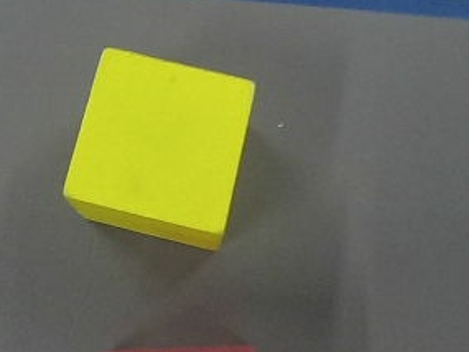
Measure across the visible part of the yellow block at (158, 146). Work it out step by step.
Physical size ≈ 4.2 cm
Opposite edges: (81, 127), (237, 166)
Size in pixels = sqrt((237 - 81)^2 + (166 - 127)^2) = 161 px
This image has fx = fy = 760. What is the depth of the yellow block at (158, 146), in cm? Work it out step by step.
Depth = focal length * physical size / size in pixels = 760 * 4.2 / 161 = 19.8 cm
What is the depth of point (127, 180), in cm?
19.7
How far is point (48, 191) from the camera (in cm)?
24.8
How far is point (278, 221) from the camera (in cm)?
24.6
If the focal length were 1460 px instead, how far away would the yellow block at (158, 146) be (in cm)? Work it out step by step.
Depth = focal length * physical size / size in pixels = 1460 * 4.2 / 161 = 38.1 cm
